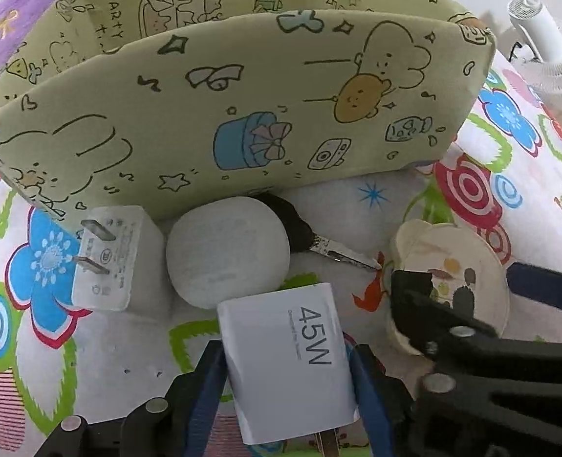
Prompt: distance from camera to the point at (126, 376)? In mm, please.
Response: Looks like 115 mm.

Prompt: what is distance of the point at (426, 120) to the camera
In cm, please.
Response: Maybe 11.6 cm.

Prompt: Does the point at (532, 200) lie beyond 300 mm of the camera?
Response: No

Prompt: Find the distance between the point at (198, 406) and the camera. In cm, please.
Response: 6.9 cm from the camera.

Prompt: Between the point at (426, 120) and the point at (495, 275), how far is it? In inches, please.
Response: Just about 3.7 in.

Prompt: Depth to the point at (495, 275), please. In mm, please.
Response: Roughly 135 mm.

